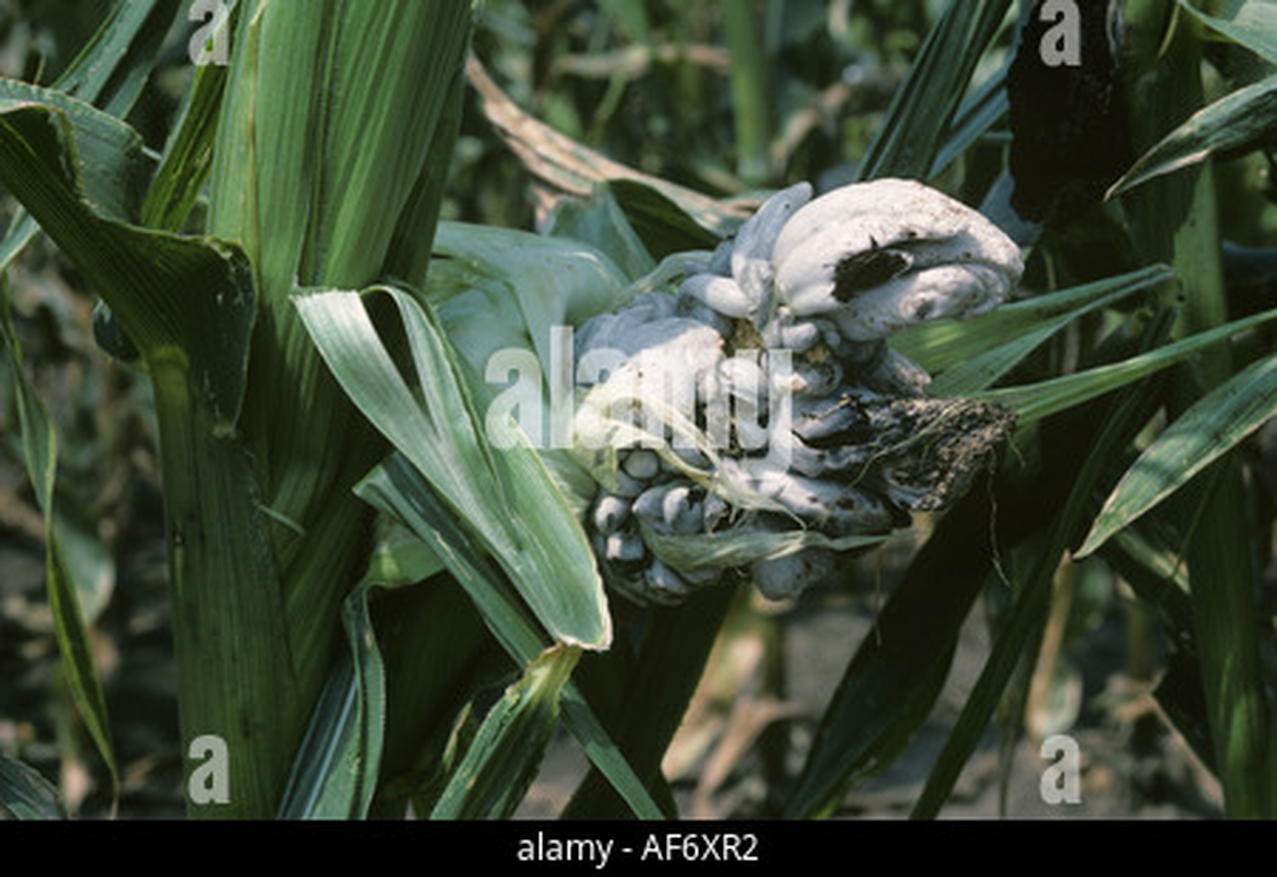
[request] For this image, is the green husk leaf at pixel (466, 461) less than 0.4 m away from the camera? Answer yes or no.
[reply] No
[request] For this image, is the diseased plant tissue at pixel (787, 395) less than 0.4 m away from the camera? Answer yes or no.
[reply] No
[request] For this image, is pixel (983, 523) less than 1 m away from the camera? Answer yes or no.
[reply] Yes
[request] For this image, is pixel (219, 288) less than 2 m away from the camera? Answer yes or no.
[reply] Yes
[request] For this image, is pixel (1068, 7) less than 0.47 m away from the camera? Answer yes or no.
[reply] No
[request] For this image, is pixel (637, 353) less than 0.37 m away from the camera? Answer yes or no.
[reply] No
